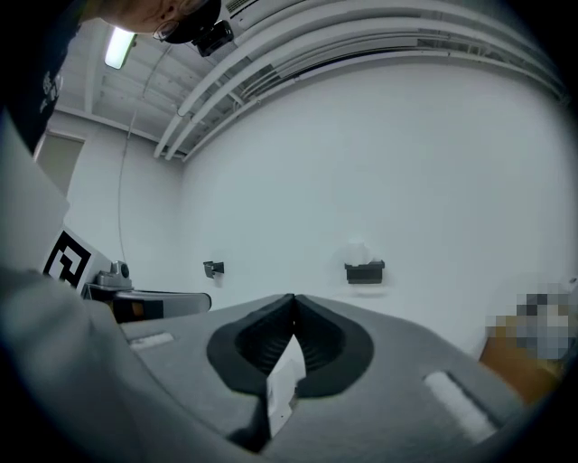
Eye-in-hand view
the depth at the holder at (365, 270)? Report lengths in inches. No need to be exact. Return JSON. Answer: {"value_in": 22}
